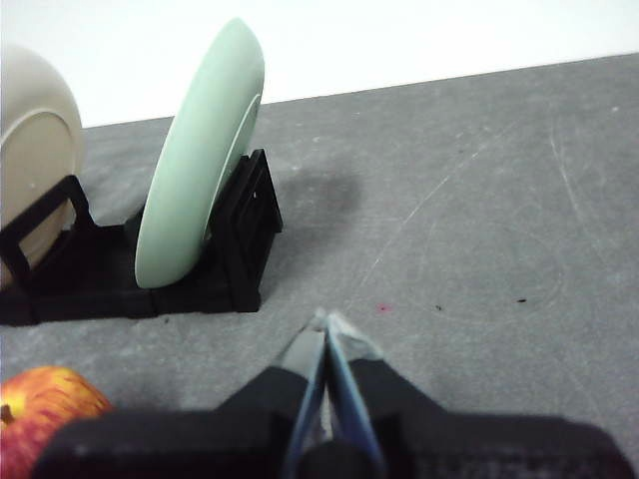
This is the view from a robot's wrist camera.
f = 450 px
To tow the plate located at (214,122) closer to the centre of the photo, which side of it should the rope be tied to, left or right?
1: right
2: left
1
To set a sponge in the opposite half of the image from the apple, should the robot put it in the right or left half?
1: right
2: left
1
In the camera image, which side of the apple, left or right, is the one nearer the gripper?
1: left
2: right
2
